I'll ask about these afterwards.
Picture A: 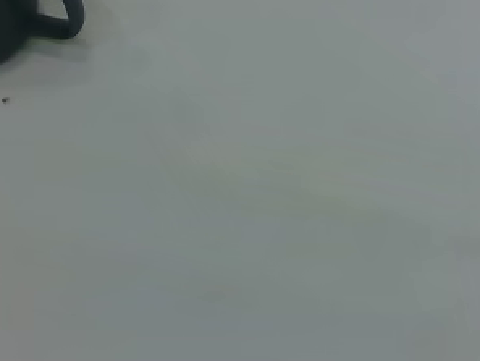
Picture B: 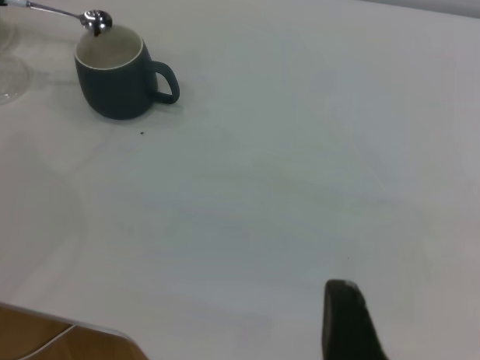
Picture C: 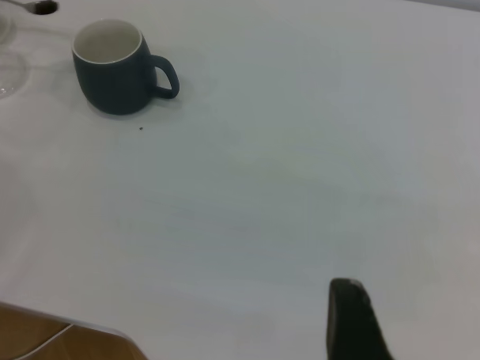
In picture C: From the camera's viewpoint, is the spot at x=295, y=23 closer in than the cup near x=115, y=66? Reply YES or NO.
NO

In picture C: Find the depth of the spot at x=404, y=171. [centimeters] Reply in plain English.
About 54.1 cm.

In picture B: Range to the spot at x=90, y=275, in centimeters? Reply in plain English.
48.9 cm, roughly.

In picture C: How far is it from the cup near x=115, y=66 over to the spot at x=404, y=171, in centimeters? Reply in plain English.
I get 34.1 cm.

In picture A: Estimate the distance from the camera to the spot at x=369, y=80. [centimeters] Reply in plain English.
The camera is 58.9 cm from the spot at x=369, y=80.

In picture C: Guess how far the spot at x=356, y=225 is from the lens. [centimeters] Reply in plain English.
It's 50.8 cm away.

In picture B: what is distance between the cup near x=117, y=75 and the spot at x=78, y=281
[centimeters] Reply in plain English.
Straight line: 23.0 cm.

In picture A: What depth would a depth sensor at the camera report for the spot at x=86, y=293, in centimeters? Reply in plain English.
Roughly 51.3 cm.

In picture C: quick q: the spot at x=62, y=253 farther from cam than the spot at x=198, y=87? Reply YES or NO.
NO

